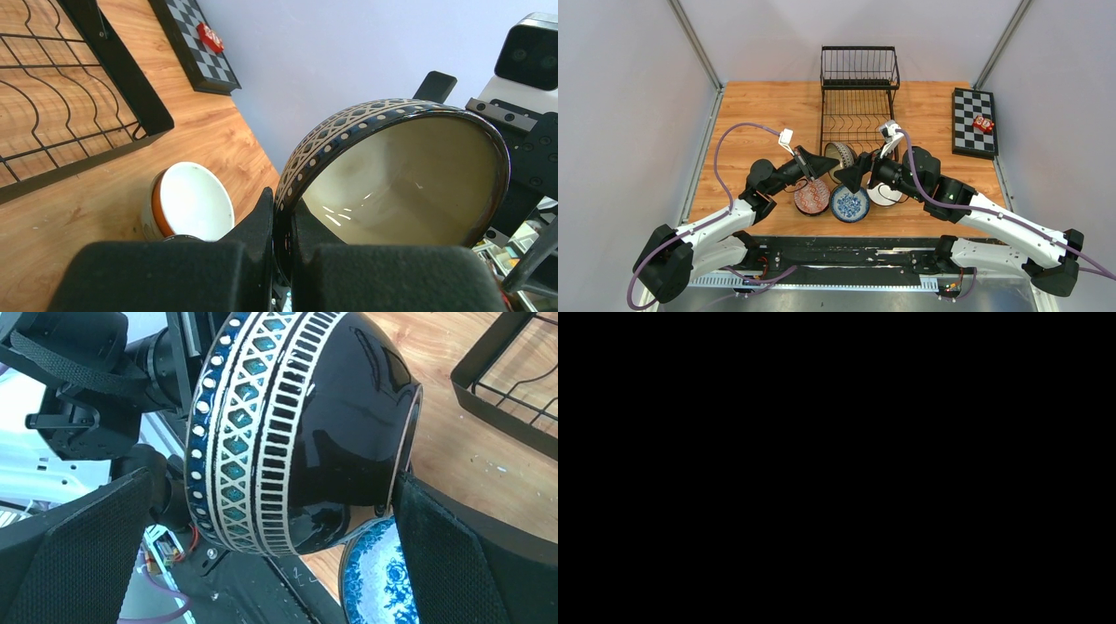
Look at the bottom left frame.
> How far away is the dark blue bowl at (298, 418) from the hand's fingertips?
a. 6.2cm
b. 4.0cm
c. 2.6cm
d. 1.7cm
b
